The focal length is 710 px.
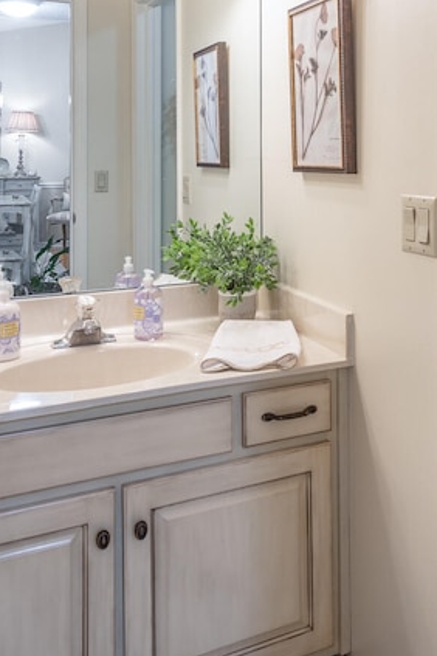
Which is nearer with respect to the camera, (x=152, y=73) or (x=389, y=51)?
(x=389, y=51)

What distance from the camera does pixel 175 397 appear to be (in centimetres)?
167

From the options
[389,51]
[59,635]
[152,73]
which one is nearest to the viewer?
[389,51]

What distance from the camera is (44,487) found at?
1621 mm

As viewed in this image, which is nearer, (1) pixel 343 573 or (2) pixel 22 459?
(2) pixel 22 459

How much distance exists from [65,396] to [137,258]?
638 millimetres

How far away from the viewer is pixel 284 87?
6.42 feet

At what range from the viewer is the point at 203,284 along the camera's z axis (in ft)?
6.75

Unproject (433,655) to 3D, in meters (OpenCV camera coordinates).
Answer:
(0.44, 0.63, 1.55)

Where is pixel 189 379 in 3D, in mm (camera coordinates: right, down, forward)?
(-57, 101, 1699)

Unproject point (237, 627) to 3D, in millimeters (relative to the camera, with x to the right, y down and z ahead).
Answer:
(60, 657, 1834)

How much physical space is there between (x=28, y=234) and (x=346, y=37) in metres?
1.01

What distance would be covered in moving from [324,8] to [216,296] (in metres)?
0.93

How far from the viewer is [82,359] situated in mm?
1941

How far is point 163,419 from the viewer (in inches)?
65.8

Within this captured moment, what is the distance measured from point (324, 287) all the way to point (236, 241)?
0.33m

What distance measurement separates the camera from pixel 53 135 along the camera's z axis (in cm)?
197

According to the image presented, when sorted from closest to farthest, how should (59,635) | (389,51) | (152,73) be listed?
(389,51) < (59,635) < (152,73)

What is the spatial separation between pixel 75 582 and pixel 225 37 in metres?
1.46

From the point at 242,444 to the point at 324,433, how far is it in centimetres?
22

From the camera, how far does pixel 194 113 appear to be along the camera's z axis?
212cm

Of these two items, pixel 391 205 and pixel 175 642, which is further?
pixel 175 642

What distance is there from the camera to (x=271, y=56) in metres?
2.01
